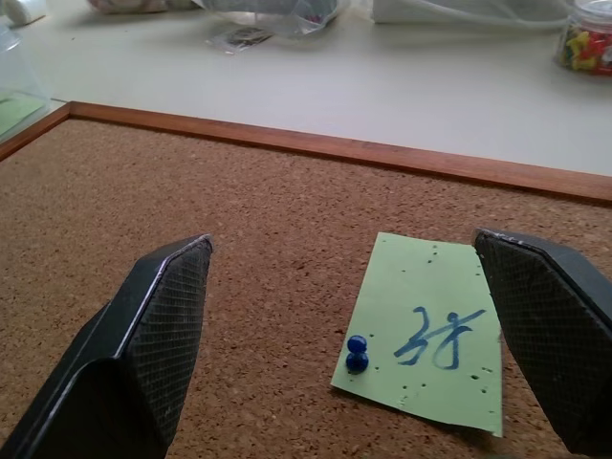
For this image, is the camera closer to the spot at pixel 88,309 or not, when compared with the spot at pixel 205,29?
Yes

What is the distance between the camera and the spot at pixel 321,171?
Roughly 20.4 cm

Does the spot at pixel 168,199 sit beyond the 10 cm mark from the camera?
Yes

How much distance separates the camera from the spot at pixel 470,193?
Roughly 17.8 cm

